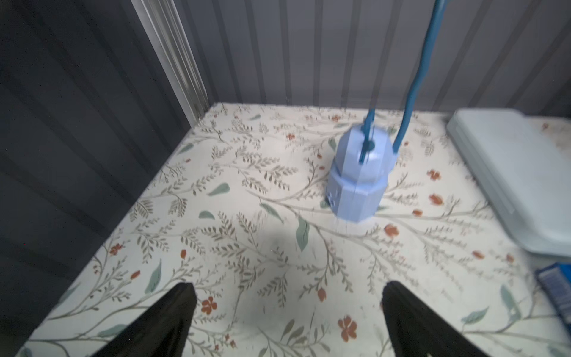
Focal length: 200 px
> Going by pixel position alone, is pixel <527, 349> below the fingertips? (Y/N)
Y
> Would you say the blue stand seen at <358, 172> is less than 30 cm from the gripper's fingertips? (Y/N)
Y
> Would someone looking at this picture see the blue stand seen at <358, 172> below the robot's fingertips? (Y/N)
N
